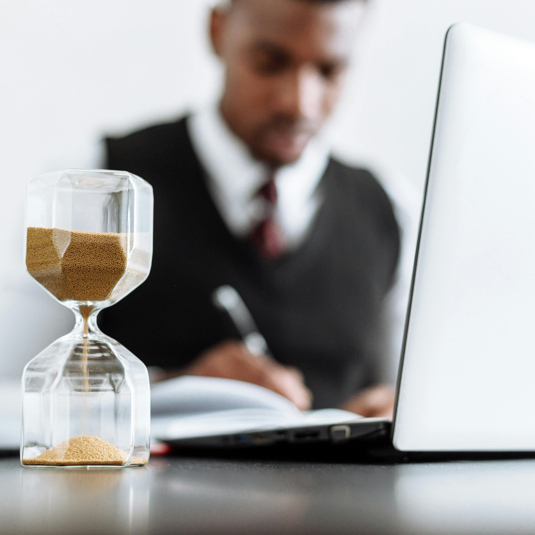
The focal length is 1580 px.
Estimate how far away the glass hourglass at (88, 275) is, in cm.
80.5
